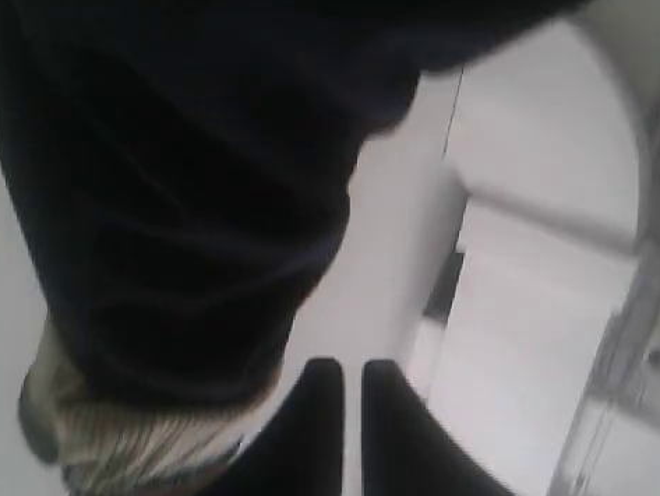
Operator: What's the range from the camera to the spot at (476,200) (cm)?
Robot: 89 centimeters
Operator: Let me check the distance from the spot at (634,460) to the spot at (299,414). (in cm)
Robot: 111 centimeters
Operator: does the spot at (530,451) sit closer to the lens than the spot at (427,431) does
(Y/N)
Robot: N
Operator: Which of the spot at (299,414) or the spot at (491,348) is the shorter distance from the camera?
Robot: The spot at (299,414)
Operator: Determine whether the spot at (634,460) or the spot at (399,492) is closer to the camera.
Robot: The spot at (399,492)
